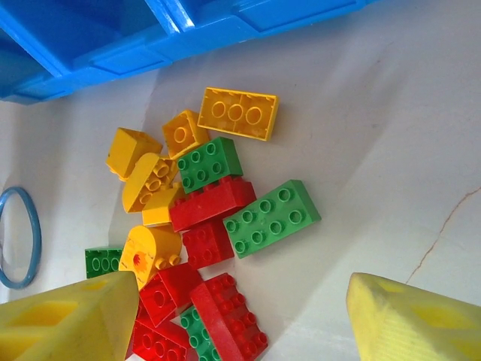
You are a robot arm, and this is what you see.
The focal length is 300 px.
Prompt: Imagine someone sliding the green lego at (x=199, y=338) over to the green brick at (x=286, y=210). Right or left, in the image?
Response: right

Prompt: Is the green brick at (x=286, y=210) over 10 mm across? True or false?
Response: True

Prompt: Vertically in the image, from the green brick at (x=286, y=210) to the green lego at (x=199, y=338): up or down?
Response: down

